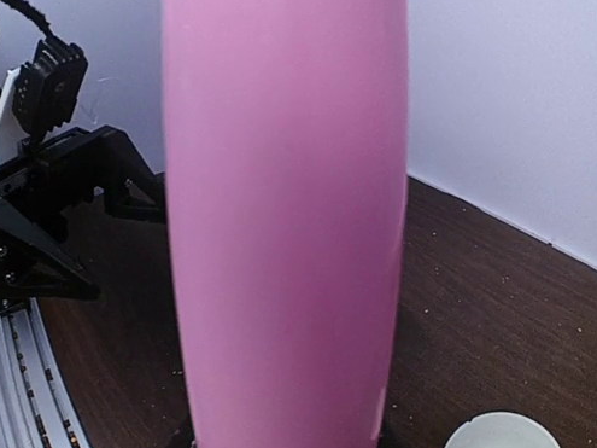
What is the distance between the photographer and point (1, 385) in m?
0.366

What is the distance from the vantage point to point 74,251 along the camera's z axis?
59.2cm

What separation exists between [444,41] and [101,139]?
0.646 meters

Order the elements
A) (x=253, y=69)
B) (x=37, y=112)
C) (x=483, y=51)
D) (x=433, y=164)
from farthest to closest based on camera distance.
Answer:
(x=433, y=164), (x=483, y=51), (x=37, y=112), (x=253, y=69)

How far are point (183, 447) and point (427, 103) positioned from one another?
2.563 ft

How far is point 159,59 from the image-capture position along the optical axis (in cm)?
76.7

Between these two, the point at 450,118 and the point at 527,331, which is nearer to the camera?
the point at 527,331

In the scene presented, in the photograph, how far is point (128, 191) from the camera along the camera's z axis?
28.5 cm

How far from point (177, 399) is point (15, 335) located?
0.255 m

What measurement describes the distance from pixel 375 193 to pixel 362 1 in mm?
26

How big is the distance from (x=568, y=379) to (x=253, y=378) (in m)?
0.500

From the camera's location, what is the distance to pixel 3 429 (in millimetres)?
322

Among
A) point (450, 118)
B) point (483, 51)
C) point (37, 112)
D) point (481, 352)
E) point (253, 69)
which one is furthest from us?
point (450, 118)

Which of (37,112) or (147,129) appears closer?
(37,112)

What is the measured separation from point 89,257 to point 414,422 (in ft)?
1.670

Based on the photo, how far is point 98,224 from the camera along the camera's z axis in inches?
25.82

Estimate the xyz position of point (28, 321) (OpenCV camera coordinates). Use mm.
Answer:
(-360, 137, 456)

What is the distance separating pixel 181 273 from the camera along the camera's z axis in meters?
0.060

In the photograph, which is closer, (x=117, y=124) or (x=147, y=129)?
(x=117, y=124)

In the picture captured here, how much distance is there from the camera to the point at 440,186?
2.603 ft

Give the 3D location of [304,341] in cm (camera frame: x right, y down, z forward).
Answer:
(0.1, 1.6, 5.6)

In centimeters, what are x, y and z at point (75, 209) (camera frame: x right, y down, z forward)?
(-42.2, -2.4, 69.6)

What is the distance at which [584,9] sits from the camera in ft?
1.499
